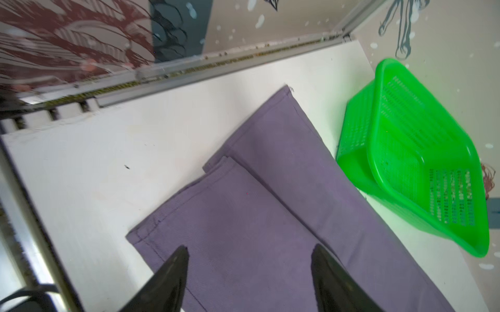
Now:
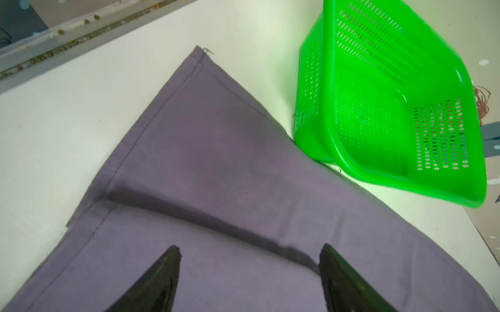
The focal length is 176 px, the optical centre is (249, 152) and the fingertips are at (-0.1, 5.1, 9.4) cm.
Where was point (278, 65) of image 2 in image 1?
[331, 109]
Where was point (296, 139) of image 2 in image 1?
[339, 162]
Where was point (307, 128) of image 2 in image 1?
[351, 155]
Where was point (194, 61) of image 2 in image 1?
[284, 93]
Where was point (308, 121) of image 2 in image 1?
[354, 150]
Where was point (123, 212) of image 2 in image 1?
[240, 168]
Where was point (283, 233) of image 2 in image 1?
[320, 228]
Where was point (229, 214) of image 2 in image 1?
[288, 198]
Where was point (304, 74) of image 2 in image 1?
[352, 119]
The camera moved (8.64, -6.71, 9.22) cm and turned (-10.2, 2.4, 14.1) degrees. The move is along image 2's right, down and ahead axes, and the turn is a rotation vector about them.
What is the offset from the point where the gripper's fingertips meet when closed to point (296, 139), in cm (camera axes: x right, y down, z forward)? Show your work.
Match in image 1: (339, 162)
Lens distortion: small
Corrected for the turn = (339, 162) rotated by (10.2, -2.4, -14.1) degrees = (327, 110)
Disparity in x = 327 - 296 = 31 px
Pixels from centre = 327 - 249 = 78 px
Depth = (focal length * move right - pixels from centre * move ahead) / disparity = (176 * 8.64 - 78 * 9.22) / 31 = (1520.64 - 719.16) / 31 = 801.48 / 31 = 25.9 cm
Right of the camera: about 7.0 cm
Down from the camera: about -1.7 cm
Offset = (right, down, depth) - fingertips = (7.0, -1.7, 25.9) - (-0.1, 5.1, 9.4) = (7.1, -6.8, 16.5) cm
Between the fingers? no
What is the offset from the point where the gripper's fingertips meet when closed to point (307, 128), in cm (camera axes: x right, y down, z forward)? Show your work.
Match in image 1: (351, 155)
Lens distortion: small
Corrected for the turn = (351, 155) rotated by (10.2, -2.4, -14.1) degrees = (338, 100)
Disparity in x = 338 - 307 = 31 px
Pixels from centre = 338 - 249 = 89 px
Depth = (focal length * move right - pixels from centre * move ahead) / disparity = (176 * 8.64 - 89 * 9.22) / 31 = (1520.64 - 820.58) / 31 = 700.06 / 31 = 22.6 cm
Right of the camera: about 7.4 cm
Down from the camera: about -2.9 cm
Offset = (right, down, depth) - fingertips = (7.4, -2.9, 22.6) - (-0.1, 5.1, 9.4) = (7.5, -8.0, 13.2) cm
Between the fingers? no
